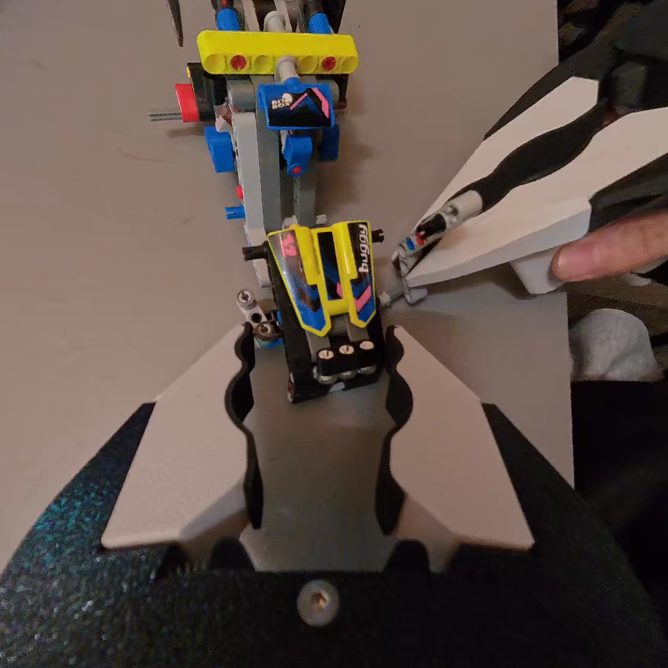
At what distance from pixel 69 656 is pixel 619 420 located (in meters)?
0.228

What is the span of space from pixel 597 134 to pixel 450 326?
0.292 ft

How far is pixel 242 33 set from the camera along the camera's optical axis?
12.0 centimetres

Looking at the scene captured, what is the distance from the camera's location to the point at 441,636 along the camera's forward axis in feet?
0.142

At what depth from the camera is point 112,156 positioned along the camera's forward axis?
0.600 ft

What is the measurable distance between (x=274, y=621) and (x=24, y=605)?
0.039 m

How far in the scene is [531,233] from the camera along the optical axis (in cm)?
13.0

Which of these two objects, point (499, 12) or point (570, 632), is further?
point (499, 12)

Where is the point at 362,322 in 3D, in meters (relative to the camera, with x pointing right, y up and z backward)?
(0.010, 0.003, -0.131)

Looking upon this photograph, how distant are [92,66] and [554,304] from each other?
27.9cm

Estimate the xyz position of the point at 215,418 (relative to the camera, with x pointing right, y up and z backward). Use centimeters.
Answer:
(-3.0, -2.2, -8.5)

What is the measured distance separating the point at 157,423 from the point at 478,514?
7.5cm

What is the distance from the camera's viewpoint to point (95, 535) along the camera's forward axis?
2.26 inches

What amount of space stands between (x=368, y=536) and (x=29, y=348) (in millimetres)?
174

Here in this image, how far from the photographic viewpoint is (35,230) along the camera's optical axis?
6.54 inches

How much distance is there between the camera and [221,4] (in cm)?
12.7

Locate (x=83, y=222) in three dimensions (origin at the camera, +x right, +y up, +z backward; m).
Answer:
(-0.123, 0.053, -0.171)

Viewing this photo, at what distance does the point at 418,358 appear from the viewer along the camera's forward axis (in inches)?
4.40

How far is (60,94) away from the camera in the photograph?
0.618 feet
